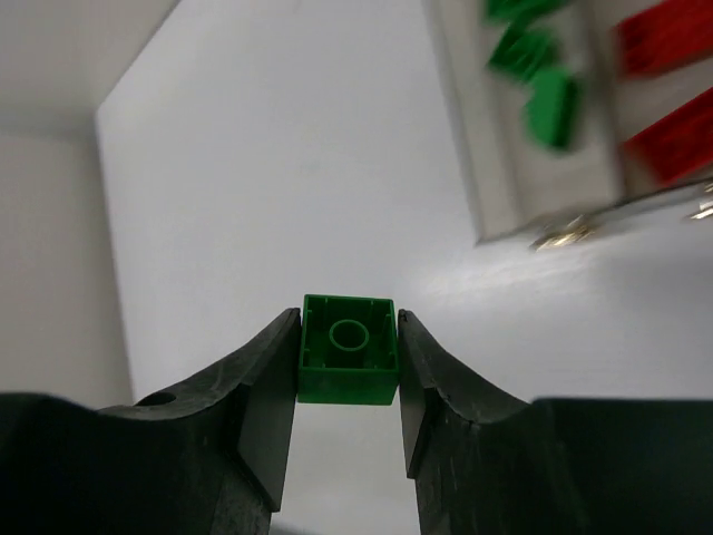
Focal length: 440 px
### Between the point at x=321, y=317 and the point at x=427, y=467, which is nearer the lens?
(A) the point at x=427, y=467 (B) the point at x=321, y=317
A

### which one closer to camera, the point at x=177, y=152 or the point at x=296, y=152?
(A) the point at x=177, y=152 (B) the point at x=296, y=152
B

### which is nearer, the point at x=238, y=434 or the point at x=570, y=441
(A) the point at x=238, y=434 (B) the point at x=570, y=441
B

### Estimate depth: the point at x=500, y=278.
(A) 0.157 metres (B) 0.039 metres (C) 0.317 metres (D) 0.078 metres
C

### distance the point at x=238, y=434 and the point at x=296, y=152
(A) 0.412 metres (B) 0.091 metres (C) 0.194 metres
A

